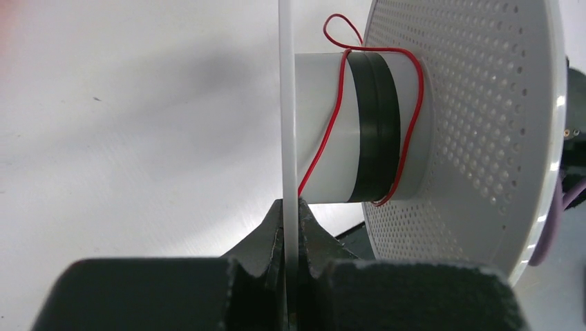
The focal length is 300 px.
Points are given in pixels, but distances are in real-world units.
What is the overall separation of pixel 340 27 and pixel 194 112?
22.0 centimetres

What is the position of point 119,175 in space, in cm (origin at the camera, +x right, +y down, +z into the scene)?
(-19.6, 0.3, 33.3)

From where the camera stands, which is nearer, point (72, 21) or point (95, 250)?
point (72, 21)

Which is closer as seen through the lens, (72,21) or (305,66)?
(305,66)

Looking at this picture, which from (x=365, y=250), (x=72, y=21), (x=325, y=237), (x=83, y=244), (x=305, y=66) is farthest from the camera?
(x=365, y=250)

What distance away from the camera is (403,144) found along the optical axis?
0.449 ft

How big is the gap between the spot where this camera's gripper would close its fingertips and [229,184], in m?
0.24

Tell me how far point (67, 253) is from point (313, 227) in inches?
13.67

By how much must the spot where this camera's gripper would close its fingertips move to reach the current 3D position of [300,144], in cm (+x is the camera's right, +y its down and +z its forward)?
(0.4, -3.1, -1.7)

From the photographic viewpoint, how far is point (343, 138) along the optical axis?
13.5 cm

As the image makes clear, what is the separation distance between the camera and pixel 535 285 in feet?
1.94

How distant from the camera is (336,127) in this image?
0.13 m

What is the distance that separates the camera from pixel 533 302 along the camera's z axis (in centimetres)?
59.8

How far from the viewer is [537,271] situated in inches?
23.20

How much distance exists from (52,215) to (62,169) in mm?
51

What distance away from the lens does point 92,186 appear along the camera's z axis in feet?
1.07

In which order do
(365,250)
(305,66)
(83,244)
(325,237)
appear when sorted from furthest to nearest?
(365,250), (83,244), (305,66), (325,237)

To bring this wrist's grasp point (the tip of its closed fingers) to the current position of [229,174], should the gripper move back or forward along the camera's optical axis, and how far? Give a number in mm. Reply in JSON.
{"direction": "forward", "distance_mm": 223}

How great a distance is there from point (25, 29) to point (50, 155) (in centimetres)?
12.6

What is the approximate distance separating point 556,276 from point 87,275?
84.1 cm

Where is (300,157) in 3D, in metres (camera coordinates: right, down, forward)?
(0.003, -0.007, 0.132)

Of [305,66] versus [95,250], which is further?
[95,250]

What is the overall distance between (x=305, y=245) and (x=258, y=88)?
1.029 feet

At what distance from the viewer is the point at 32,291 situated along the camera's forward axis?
321mm

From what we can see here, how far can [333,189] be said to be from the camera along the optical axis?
144 millimetres

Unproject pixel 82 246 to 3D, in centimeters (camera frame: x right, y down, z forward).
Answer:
(-23.5, 8.1, 33.1)

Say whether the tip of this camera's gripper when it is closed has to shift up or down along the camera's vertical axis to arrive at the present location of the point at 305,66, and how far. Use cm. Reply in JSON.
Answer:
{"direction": "up", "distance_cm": 6.9}
